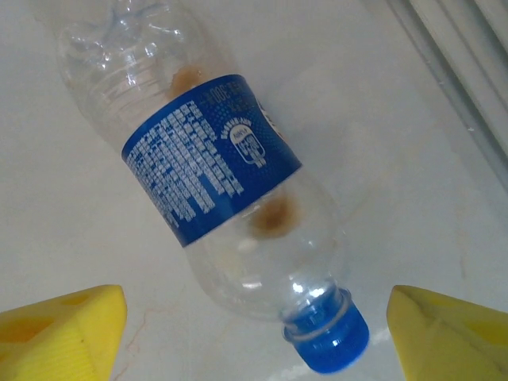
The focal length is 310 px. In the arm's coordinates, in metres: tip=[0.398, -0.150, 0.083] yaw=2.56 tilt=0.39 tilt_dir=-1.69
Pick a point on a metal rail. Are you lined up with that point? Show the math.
Metal rail: pixel (456, 55)
Going straight down, the gripper lands at: (275, 251)
Error right in the image ≈ 0.077 m
Error up in the image ≈ 0.088 m
Image right, in the arm's axes = (cos(yaw), sin(yaw)) = (cos(2.56), sin(2.56)) = (-0.836, 0.549)
Image up, in the arm's axes = (-sin(yaw), cos(yaw)) = (-0.549, -0.836)
Move = error right * image right + error up * image up = 0.077 * (-0.836, 0.549) + 0.088 * (-0.549, -0.836) = (-0.113, -0.031) m
New position = tip + move = (0.398, -0.150) + (-0.113, -0.031) = (0.285, -0.181) m
Length of the move = sqrt((-0.113)^2 + (-0.031)^2) = 0.117 m
Lined up (within 0.02 m)? 0.117 >= 0.02, so no
